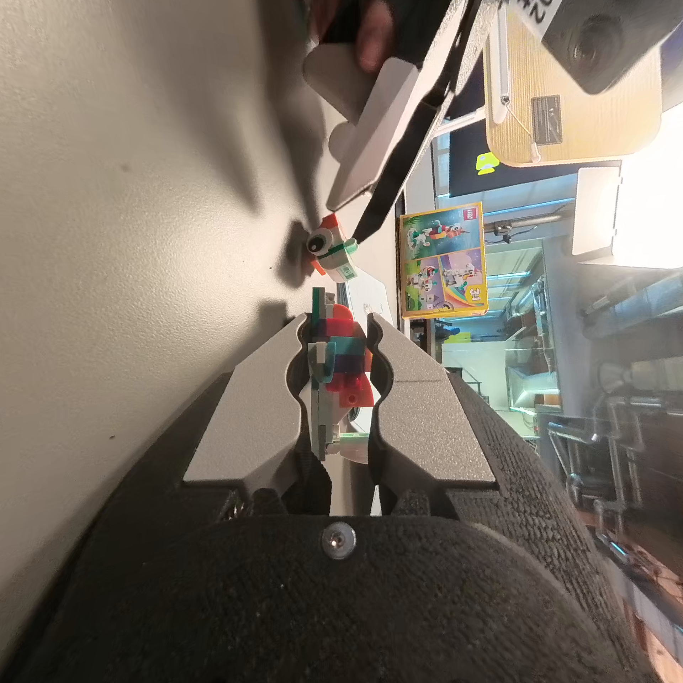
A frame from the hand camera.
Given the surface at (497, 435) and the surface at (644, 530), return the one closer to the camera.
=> the surface at (497, 435)
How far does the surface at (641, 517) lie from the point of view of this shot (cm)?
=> about 356 cm
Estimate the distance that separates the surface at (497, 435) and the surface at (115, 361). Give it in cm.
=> about 10 cm
